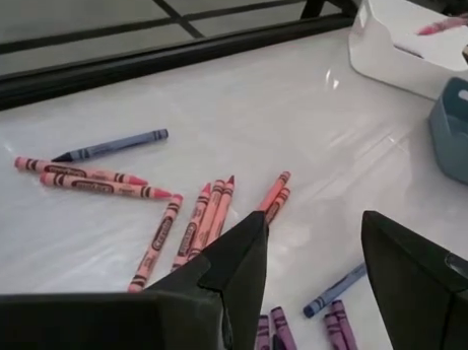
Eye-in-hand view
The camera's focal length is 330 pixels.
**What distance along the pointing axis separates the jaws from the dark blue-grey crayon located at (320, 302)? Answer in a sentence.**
The axial distance from the jaws to the dark blue-grey crayon located at (320, 302) is 3.8 inches.

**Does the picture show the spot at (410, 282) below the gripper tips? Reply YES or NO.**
YES.

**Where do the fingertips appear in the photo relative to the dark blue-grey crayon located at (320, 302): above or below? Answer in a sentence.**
The fingertips appear above the dark blue-grey crayon located at (320, 302) in the photo.

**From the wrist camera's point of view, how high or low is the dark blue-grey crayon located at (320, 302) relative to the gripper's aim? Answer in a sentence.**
Viewed through the wrist-mounted camera, the dark blue-grey crayon located at (320, 302) is displaced vertically from the gripper's boresight by 4.6 inches down.

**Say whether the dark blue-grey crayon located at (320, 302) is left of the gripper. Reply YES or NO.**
NO

